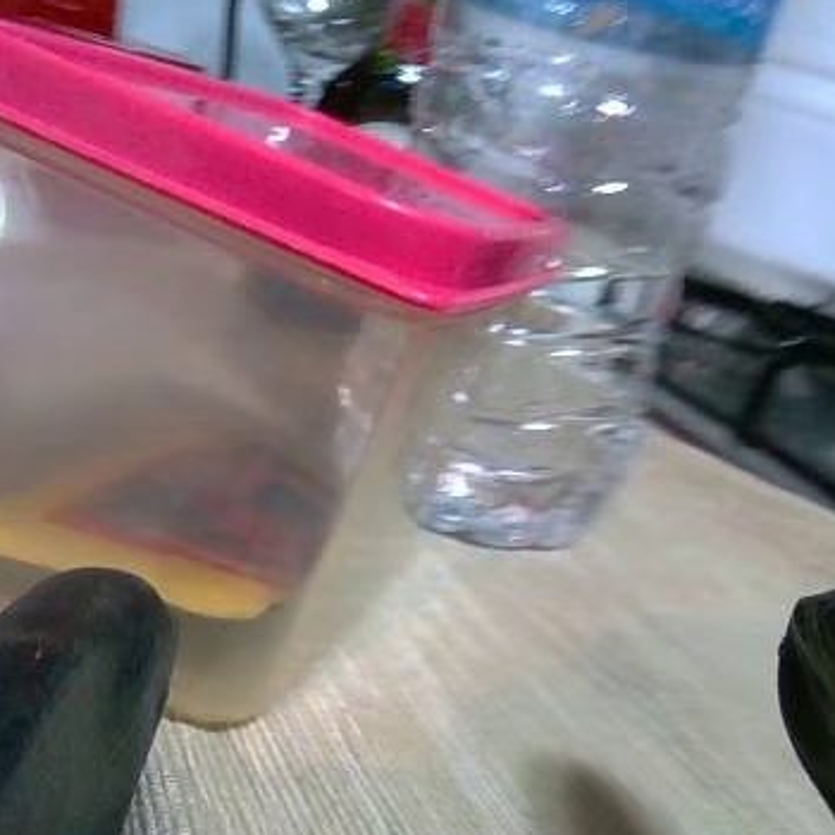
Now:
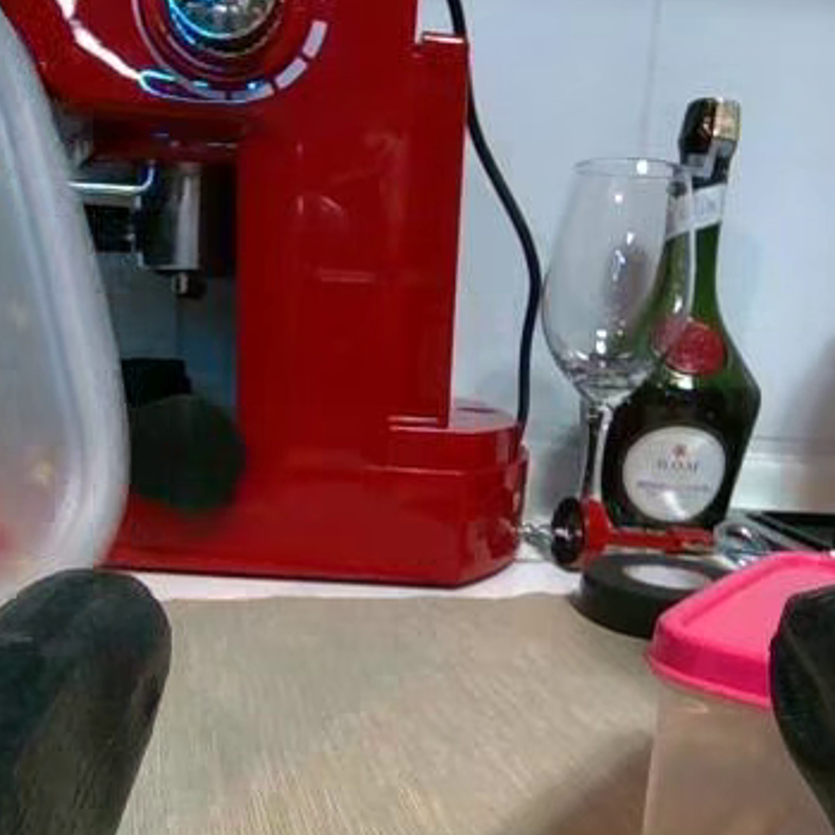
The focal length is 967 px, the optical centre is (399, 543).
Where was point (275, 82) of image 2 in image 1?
out of view
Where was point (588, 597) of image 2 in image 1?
hidden
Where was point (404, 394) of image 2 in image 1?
out of view
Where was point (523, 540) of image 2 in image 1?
hidden
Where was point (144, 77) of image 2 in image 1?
out of view
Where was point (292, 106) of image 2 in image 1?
out of view
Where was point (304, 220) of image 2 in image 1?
out of view
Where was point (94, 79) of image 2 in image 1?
out of view
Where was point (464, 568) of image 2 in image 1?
hidden
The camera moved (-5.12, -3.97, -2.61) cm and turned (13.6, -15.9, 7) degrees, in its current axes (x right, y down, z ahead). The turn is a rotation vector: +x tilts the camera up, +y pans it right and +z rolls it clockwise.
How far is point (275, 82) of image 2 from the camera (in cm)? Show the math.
Same point in image 1: out of view, so can't triangulate
Depth: about 38.7 cm
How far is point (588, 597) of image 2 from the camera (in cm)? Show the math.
Same point in image 1: hidden, so can't triangulate
Depth: about 40.8 cm
